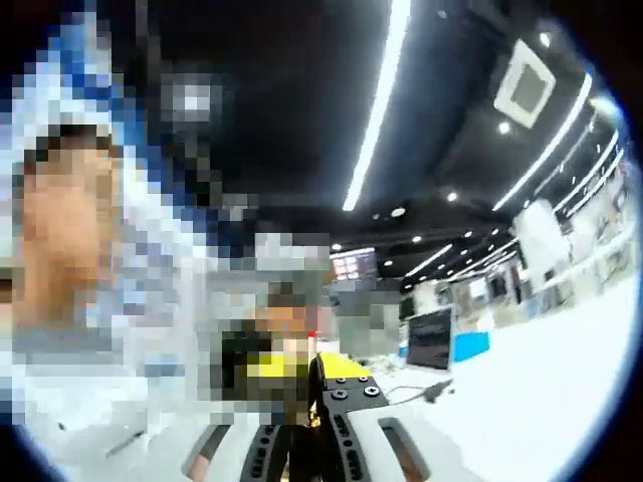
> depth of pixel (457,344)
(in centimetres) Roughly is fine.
approximately 72 cm
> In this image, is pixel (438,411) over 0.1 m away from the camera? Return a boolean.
true
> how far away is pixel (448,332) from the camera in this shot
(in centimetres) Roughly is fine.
approximately 55 cm
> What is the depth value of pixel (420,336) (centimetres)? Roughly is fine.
approximately 72 cm
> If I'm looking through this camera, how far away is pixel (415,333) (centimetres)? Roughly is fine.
approximately 77 cm
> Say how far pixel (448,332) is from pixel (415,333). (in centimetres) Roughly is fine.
approximately 24 cm
